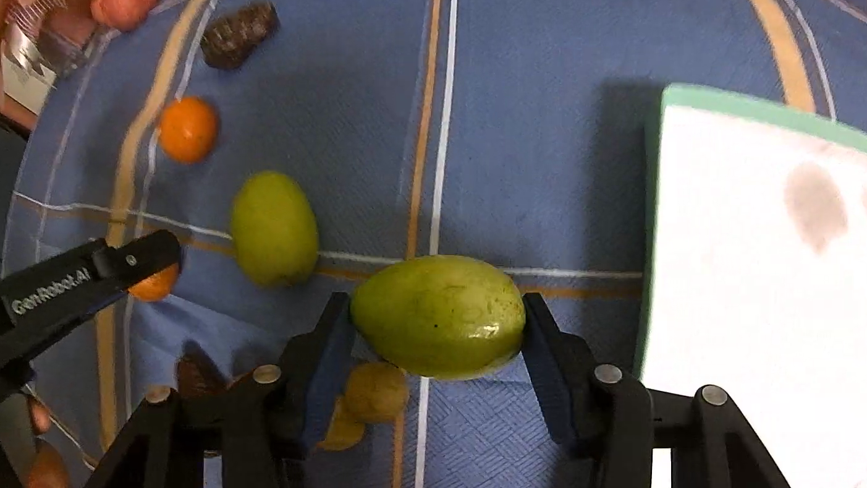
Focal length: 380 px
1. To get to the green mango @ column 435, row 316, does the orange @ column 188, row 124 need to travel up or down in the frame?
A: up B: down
B
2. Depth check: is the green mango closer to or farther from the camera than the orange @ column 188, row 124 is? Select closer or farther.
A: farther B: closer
B
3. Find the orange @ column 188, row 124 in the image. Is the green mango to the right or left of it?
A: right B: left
A
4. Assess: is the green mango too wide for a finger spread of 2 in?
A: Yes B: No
B
